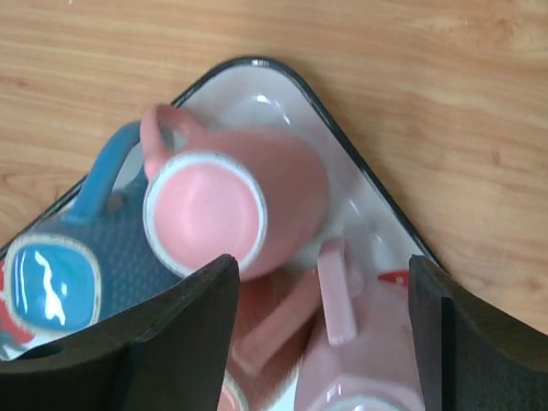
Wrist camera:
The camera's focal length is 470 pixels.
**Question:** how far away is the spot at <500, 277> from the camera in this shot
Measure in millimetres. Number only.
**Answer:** 281

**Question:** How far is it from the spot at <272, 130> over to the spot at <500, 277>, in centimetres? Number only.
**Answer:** 16.8

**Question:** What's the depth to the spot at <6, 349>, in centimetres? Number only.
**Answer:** 37.6

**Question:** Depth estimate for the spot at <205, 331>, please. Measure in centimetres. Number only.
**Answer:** 11.5

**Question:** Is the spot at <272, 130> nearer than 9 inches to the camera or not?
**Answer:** No.

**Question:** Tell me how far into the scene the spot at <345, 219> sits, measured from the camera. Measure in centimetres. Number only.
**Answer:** 29.8

